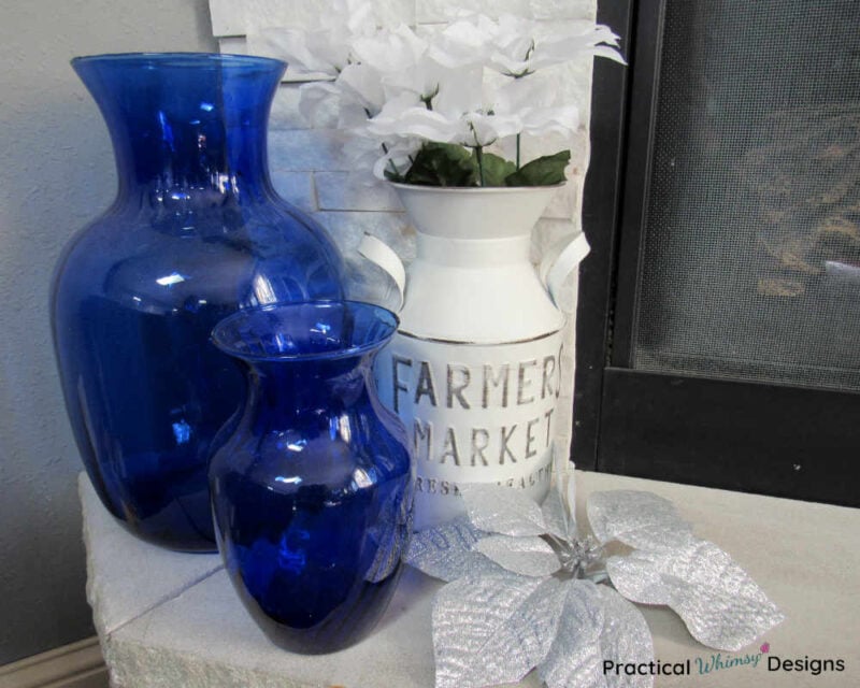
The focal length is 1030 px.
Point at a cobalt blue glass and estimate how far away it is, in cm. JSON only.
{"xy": [176, 281], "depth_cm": 53.6}
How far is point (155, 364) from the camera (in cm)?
55.0
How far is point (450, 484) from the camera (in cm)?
59.0
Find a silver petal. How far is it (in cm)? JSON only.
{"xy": [699, 591], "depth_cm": 54.8}
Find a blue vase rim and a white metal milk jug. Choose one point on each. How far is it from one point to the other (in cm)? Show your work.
Blue vase rim: at (184, 60), depth: about 52.6 cm
White metal milk jug: at (475, 342), depth: about 55.3 cm
Offset in the image plane: about 20.7 cm
Depth offset = 55.3 - 52.6 = 2.7 cm
Straight-line distance = sqrt(offset in the image plane^2 + depth offset^2) = sqrt(20.7^2 + 2.7^2) = 20.9 cm
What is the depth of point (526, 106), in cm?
52.5
